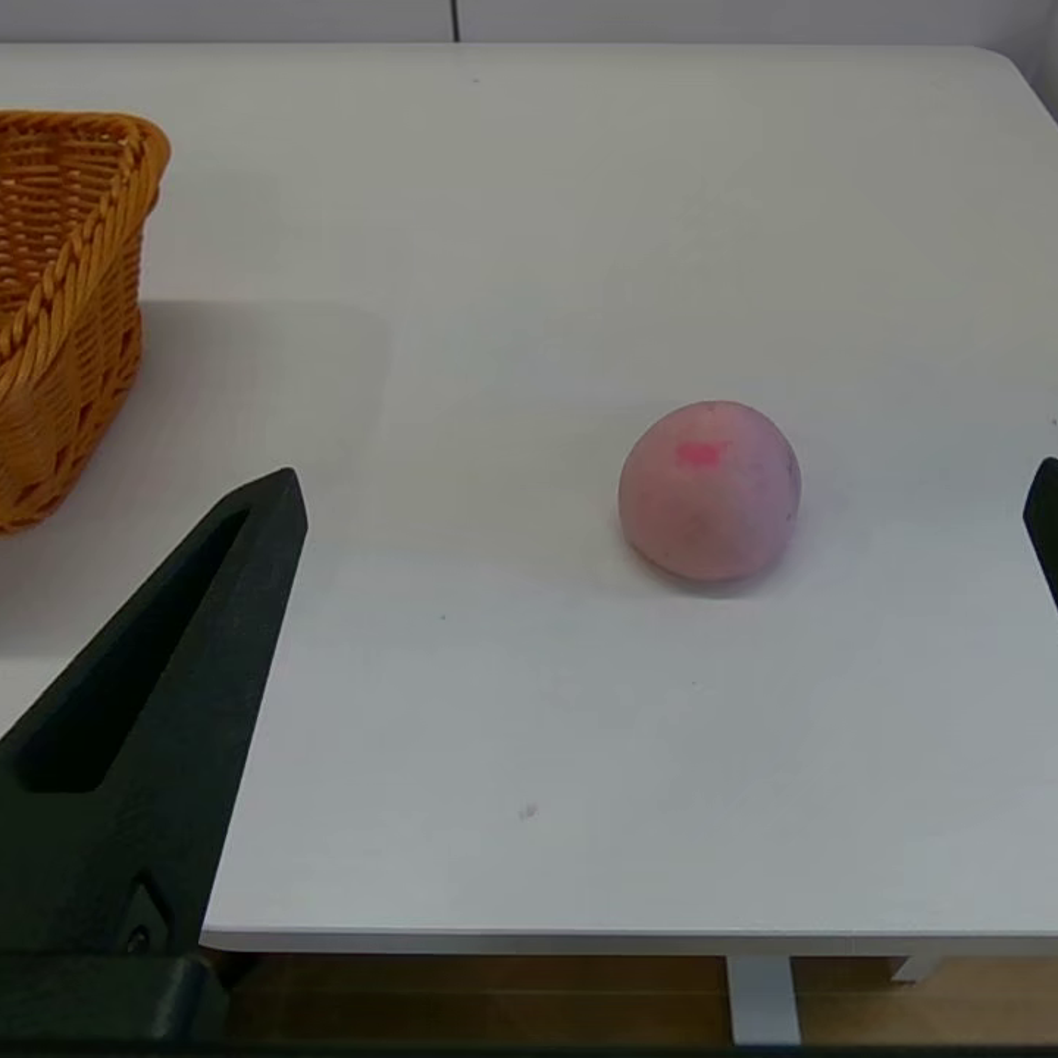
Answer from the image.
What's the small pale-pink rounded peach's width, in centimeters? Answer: 5.7 cm
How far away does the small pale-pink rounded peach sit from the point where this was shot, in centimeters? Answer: 28.1 cm
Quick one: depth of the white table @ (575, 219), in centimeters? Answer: 45.4 cm
